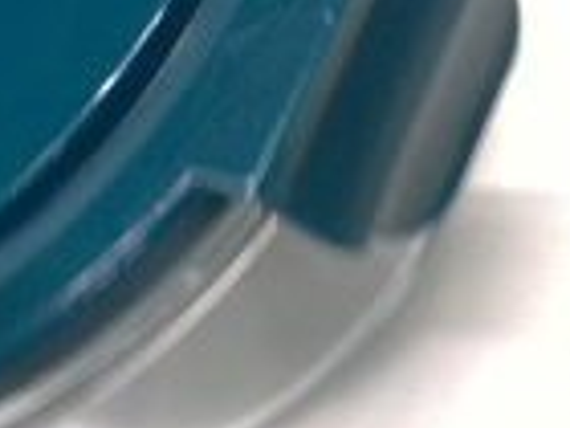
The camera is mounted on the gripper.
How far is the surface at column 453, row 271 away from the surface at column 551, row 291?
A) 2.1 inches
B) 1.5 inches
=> B)
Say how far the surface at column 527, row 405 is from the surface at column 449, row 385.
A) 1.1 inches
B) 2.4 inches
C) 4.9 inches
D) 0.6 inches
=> A)
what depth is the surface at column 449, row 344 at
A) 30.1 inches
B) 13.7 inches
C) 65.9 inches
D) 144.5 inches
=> B)
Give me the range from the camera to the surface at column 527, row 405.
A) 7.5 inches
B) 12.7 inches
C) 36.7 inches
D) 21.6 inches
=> B)
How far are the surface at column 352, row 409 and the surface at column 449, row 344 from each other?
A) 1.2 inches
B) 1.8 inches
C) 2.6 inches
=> B)
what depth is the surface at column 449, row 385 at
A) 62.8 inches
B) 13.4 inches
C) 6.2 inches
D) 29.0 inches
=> B)
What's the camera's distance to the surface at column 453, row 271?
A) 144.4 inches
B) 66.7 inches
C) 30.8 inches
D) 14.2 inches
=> D)
